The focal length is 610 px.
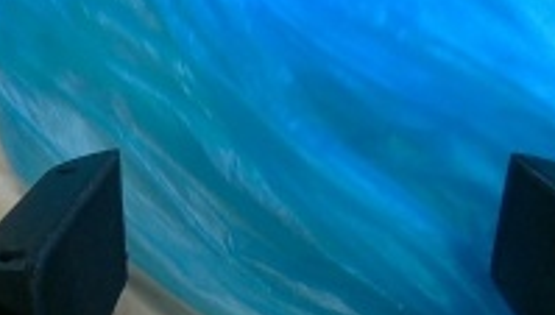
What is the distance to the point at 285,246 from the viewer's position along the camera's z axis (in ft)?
0.378

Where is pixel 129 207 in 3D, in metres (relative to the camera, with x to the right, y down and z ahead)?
(-0.029, 0.010, 0.119)

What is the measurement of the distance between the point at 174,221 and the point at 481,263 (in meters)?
0.058

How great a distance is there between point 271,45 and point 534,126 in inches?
2.28

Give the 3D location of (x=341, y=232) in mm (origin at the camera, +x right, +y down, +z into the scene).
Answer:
(12, 14, 116)

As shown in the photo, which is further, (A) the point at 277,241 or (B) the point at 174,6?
(B) the point at 174,6

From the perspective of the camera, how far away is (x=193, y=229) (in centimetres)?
11.7

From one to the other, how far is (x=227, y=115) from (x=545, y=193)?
6.6 cm

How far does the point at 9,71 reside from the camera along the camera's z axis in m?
0.134

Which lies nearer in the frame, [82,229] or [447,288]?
[82,229]

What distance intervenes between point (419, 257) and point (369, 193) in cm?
1.6

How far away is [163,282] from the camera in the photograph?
112 millimetres

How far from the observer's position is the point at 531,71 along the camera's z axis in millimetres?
133

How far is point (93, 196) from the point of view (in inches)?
3.21

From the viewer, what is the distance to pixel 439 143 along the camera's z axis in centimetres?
12.5

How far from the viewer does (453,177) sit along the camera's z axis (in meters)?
0.122

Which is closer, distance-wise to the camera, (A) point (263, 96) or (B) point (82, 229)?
(B) point (82, 229)

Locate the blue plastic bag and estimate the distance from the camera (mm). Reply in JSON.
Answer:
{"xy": [439, 71], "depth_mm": 133}
